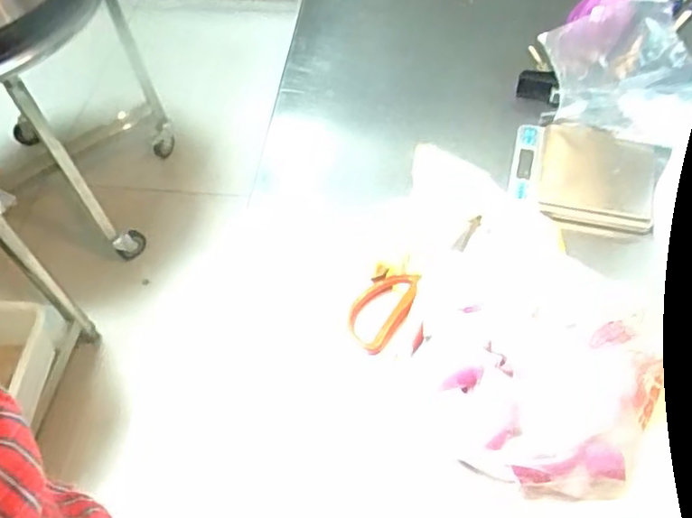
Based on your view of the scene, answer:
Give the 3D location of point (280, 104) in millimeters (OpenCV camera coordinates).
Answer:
(-77, -181, 743)

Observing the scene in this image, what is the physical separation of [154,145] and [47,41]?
544 millimetres

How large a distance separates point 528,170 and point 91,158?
4.746ft

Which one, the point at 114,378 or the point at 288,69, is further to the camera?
the point at 114,378

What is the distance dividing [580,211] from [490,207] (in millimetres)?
83

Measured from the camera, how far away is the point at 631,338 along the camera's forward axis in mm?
459

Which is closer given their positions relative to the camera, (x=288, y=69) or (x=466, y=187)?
(x=466, y=187)

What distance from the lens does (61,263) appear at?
1.844 m

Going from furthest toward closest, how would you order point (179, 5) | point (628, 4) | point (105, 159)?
point (179, 5) → point (105, 159) → point (628, 4)

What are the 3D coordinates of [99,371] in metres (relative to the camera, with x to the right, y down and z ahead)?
(-0.593, 0.271, 1.527)

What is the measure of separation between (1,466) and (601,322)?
14.55 inches

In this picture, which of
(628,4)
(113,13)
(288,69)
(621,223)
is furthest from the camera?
(113,13)

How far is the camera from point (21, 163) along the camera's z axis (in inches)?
71.54

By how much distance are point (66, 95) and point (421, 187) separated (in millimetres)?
1409

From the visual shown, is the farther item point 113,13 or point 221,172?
point 221,172

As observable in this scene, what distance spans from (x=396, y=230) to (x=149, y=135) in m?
1.268

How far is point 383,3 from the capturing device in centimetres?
80.9

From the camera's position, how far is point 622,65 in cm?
64.5

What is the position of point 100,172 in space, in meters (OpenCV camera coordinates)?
(-0.680, -0.239, 1.759)

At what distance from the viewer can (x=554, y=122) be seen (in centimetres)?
61.9

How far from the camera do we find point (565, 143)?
2.000 feet

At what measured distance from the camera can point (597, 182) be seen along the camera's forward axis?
58.7cm

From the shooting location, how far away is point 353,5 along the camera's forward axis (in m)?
0.830
